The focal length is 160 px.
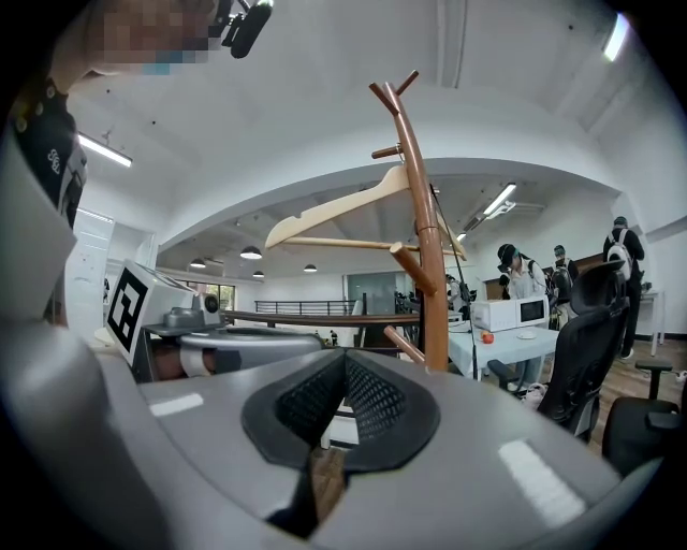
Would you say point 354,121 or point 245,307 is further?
point 245,307

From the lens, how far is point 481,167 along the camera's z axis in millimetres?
976

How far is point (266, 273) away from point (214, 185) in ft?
17.692

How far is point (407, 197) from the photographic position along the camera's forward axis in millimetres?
3495

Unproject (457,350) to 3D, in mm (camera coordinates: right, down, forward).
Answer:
(781, 556, 952)

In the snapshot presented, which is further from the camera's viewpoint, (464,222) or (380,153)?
(464,222)

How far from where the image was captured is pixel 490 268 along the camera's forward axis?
4.520 meters

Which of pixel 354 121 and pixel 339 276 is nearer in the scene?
pixel 354 121

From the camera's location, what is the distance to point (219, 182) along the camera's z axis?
66.11 inches

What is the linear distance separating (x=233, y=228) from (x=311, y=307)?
4077 millimetres

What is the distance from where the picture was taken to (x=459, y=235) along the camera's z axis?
163.98 inches

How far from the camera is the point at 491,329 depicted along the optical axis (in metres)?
1.020

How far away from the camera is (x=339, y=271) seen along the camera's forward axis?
6.140m

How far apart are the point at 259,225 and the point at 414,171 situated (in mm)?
5138

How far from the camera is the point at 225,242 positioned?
511.7 cm

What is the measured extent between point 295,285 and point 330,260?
1787 millimetres

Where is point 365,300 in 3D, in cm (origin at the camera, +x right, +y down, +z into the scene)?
(70.3, 109.0, 621.5)

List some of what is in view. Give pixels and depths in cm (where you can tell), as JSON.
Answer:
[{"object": "microwave", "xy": [515, 313]}, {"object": "hanger", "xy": [354, 205]}, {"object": "pole", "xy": [427, 246], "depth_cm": 21.5}]
